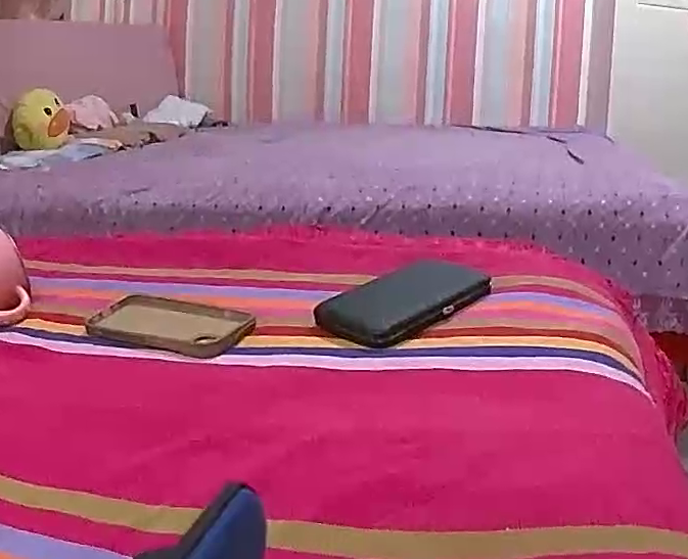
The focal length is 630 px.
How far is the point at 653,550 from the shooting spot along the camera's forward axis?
23.5 cm

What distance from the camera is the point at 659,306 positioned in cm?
111.0

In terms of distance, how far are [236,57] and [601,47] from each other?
186.9 cm

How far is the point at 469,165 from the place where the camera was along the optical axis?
1526 millimetres

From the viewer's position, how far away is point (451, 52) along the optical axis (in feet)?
9.74

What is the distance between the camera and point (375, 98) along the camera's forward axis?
312.1 centimetres

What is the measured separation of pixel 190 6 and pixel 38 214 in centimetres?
220.5

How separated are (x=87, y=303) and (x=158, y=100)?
2795mm

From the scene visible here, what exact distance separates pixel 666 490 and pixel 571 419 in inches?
3.05

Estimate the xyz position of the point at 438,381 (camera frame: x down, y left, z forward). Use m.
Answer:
(0.067, -0.060, 0.404)

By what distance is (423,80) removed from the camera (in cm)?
303.8

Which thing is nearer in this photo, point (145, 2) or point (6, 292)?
point (6, 292)

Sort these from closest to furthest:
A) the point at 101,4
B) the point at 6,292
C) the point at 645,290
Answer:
the point at 6,292 → the point at 645,290 → the point at 101,4

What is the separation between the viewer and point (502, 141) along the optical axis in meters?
2.11

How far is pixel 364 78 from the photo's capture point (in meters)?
3.10

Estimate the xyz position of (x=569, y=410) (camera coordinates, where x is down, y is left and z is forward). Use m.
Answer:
(0.080, -0.134, 0.356)

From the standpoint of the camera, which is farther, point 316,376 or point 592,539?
point 316,376

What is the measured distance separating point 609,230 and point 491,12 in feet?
7.03

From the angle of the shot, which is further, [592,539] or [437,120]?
[437,120]

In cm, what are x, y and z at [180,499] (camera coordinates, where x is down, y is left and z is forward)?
(10.8, 8.8, 30.1)

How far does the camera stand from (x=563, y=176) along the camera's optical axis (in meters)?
1.32

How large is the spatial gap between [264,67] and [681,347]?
8.766 ft

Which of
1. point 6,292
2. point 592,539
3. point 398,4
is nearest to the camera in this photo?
point 592,539
